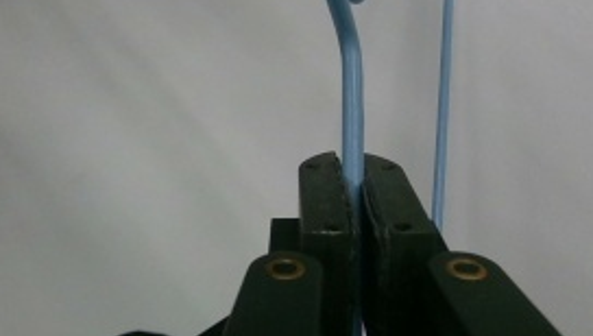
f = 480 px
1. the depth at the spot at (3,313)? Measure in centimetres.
Maybe 18.3cm.
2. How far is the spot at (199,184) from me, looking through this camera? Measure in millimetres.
Approximately 202mm.
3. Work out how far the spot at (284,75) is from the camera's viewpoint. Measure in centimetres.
About 22.2cm from the camera.
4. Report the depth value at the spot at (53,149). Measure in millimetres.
Looks like 208mm.
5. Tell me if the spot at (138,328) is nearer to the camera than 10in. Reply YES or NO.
YES
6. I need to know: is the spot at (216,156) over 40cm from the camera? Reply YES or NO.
NO
